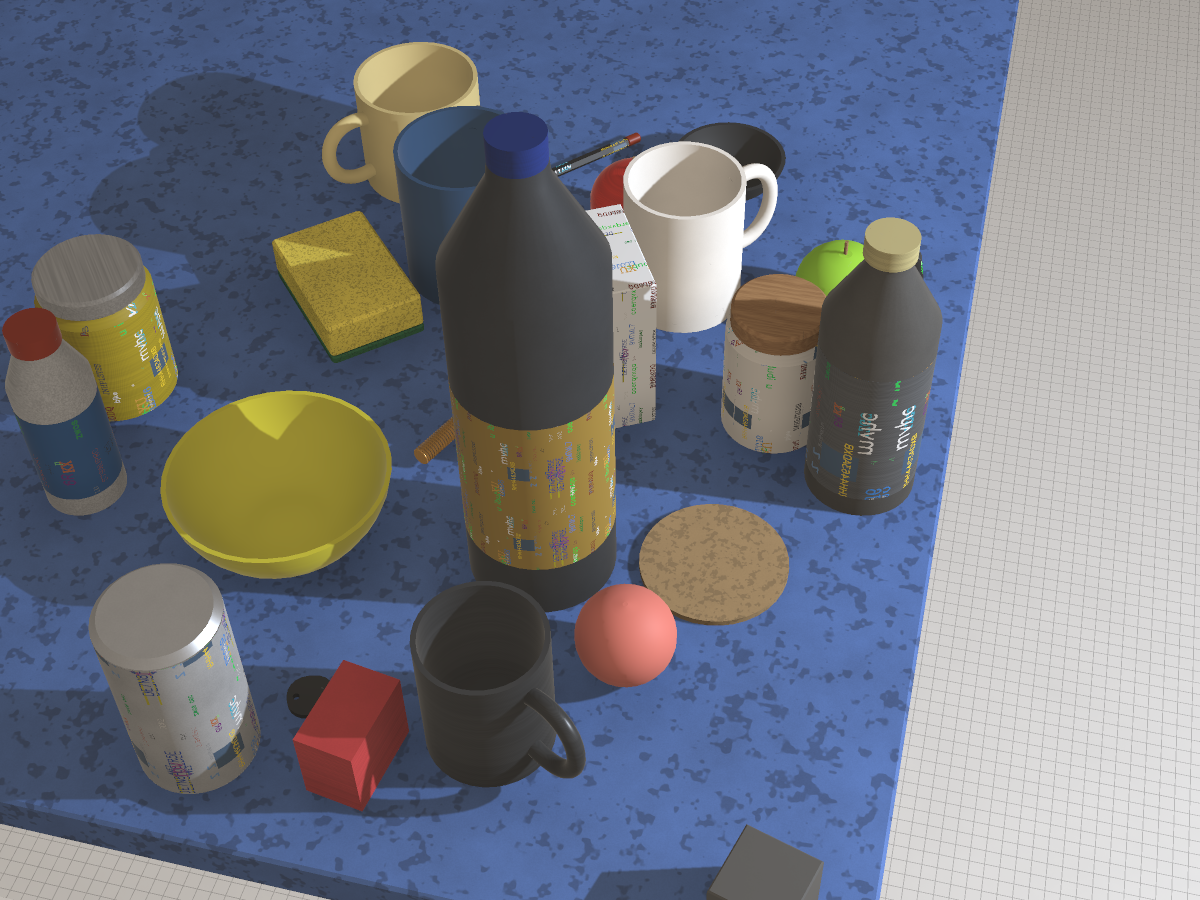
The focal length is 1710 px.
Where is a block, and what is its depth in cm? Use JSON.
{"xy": [352, 735], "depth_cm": 88.0}
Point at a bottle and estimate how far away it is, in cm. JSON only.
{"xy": [531, 373], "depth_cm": 84.7}
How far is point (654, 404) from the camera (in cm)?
108.2
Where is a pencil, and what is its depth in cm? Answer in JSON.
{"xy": [597, 154], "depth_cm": 126.8}
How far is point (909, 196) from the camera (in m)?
1.239
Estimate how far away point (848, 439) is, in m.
0.992
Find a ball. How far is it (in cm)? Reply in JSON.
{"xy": [625, 635], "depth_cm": 91.7}
